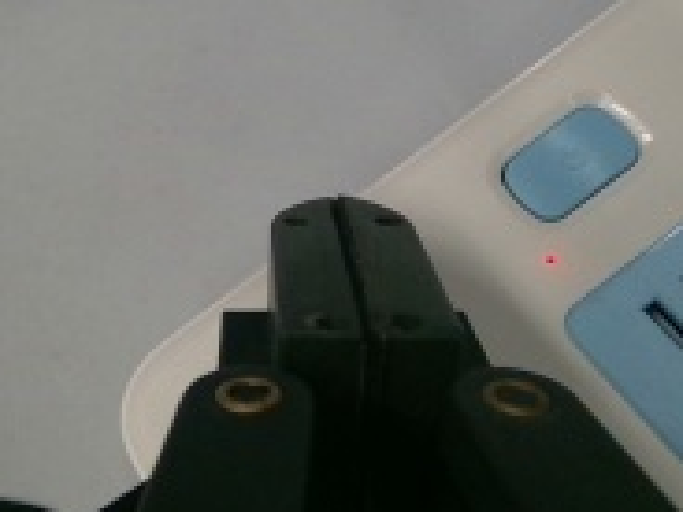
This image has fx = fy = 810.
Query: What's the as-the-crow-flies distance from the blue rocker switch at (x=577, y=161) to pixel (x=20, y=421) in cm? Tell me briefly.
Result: approx 11cm
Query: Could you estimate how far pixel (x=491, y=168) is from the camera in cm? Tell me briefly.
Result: About 12cm.
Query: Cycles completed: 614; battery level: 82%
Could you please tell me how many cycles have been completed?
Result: 614 cycles
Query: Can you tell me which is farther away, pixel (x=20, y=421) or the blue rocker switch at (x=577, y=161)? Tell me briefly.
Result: Pixel (x=20, y=421), by depth.
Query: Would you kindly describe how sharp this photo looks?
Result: The photo looks rather soft and slightly blurry.
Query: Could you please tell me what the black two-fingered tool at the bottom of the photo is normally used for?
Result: Gripping and picking up objects
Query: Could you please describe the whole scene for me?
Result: A black two-fingered gripper with its fingers closed reaches in from the bottom of the photo. Beyond it, a white device with rounded corners and blue parts lies on a plain grey surface. A small red light is glowing on the device.
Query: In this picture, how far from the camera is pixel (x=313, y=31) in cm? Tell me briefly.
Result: It's roughly 17cm from the lens.
